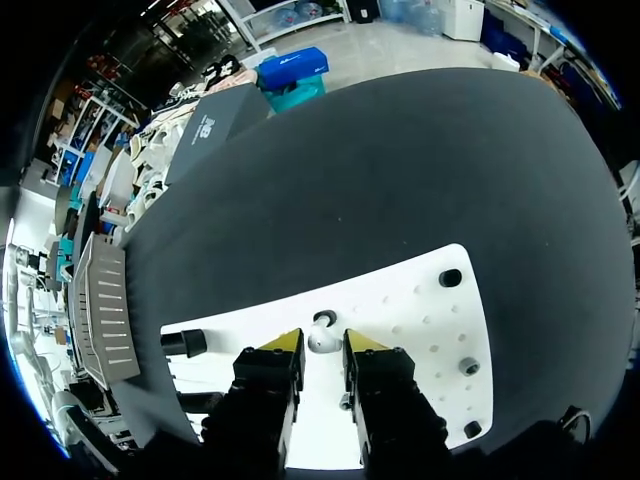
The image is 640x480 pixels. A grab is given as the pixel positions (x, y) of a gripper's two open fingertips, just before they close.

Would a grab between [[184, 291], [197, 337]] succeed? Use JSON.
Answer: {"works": false, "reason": "slips"}

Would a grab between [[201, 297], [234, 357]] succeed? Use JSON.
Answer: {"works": false, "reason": "slips"}

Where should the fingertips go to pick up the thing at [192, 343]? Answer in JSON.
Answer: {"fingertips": [[199, 315], [216, 363]]}

